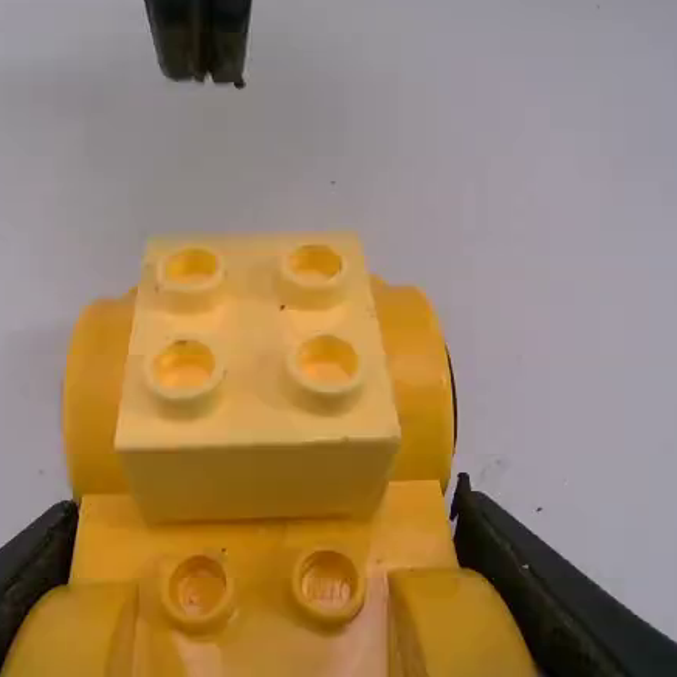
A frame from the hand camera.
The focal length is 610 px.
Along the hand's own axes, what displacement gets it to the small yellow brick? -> It's 1 millimeter left, 33 millimeters up and 14 millimeters back.
